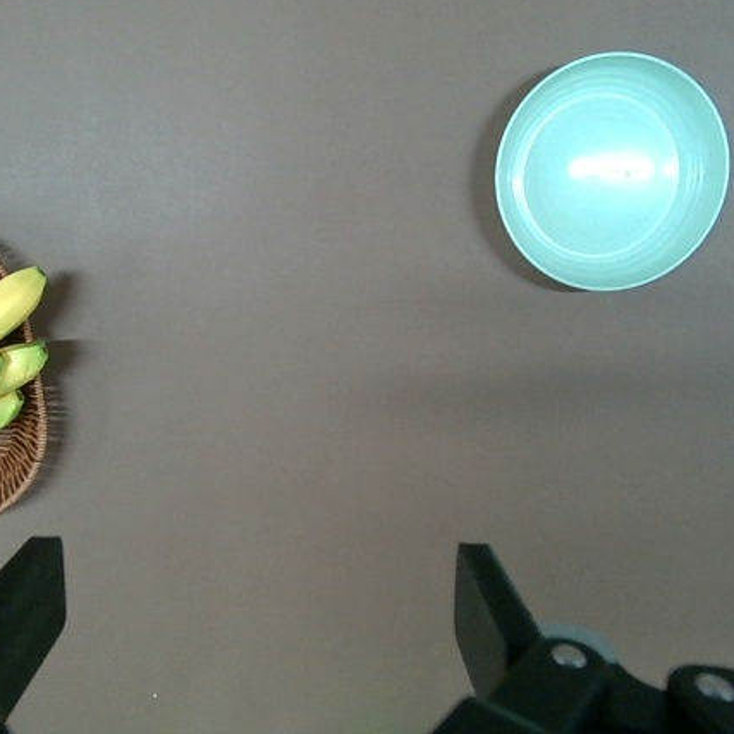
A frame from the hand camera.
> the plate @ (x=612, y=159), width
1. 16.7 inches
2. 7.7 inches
2. 7.7 inches
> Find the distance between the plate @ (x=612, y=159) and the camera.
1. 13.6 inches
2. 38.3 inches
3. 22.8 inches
3. 22.8 inches
